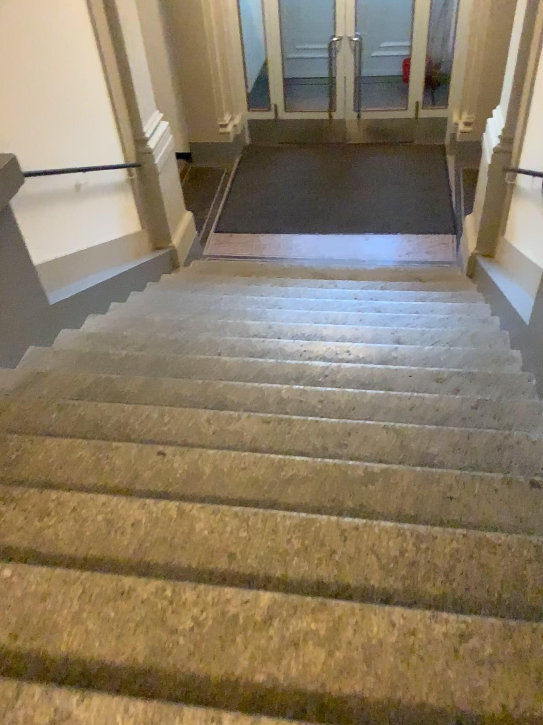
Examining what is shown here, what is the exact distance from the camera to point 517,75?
14.0 feet

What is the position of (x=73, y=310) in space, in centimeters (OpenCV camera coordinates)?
(-126, -33, 406)

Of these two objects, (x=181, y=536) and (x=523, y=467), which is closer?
(x=181, y=536)

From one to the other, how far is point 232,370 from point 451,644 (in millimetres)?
1948

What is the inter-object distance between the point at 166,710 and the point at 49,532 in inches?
30.5

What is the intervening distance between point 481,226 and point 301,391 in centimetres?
261

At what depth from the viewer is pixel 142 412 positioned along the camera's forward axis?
2.69 m

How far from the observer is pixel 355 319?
13.6 feet

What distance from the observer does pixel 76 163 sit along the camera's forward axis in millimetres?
4226

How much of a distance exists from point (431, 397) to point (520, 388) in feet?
1.54

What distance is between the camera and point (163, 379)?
3.06 m

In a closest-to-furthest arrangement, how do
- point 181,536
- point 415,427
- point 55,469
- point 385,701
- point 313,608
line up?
point 385,701
point 313,608
point 181,536
point 55,469
point 415,427

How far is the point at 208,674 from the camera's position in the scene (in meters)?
1.42

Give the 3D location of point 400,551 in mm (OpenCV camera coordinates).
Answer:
(360, 525, 1774)

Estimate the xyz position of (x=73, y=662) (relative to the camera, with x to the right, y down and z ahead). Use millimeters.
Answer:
(-454, 686, 1459)

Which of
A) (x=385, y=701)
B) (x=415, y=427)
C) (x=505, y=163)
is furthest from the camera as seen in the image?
(x=505, y=163)

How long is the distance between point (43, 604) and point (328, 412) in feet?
4.83

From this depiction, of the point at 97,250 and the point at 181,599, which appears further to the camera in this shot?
the point at 97,250

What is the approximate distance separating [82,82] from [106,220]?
0.94m

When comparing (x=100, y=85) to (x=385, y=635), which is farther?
(x=100, y=85)

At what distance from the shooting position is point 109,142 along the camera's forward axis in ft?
15.6

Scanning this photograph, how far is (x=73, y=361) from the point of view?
131 inches

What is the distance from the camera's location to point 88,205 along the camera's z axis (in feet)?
14.4
